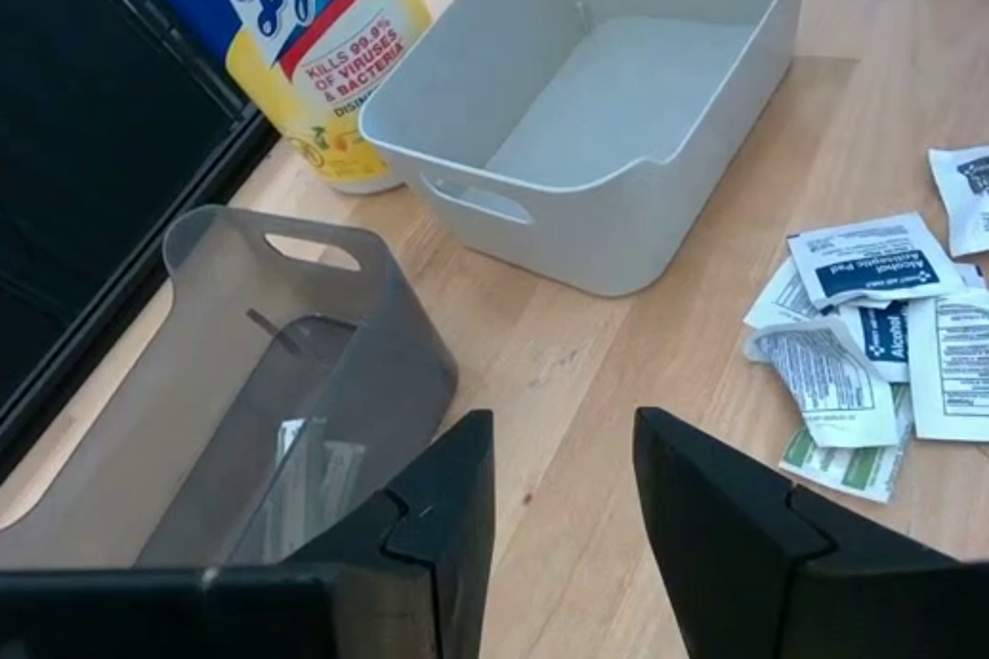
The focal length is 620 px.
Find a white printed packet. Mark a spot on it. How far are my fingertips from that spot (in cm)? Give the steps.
Where the fingertips would meet: pixel (558, 429), depth ≈ 11.0 cm
White printed packet: pixel (837, 388), depth ≈ 21.0 cm
Forward = object depth − fingertip depth = 21.0 − 11.0 = 10.0 cm
Right of the fingertips ≈ 10.5 cm
Down from the fingertips ≈ 0.4 cm
Distance = √(forward² + right² + down²) = √(10.0² + 10.5² + 0.4²) = 14.5 cm
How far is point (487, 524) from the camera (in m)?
0.091
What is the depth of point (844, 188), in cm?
26.2
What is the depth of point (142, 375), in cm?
28.3
